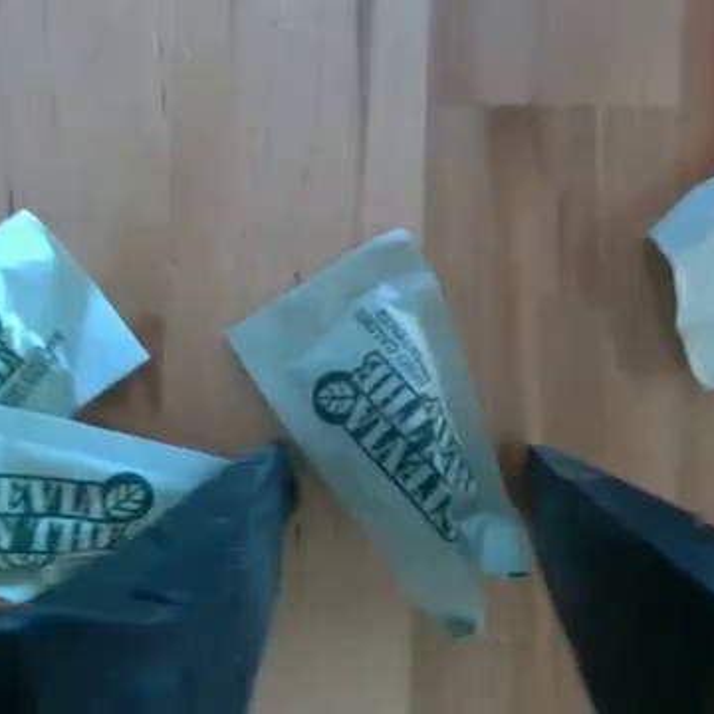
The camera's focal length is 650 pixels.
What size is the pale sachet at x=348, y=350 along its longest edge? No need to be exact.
approx. 6 cm

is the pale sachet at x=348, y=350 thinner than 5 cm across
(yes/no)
yes

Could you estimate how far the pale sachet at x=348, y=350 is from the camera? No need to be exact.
approx. 10 cm

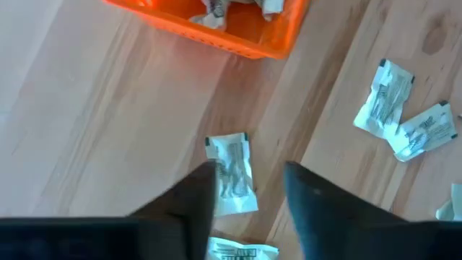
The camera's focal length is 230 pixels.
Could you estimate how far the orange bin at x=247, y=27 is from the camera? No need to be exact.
approx. 19 cm

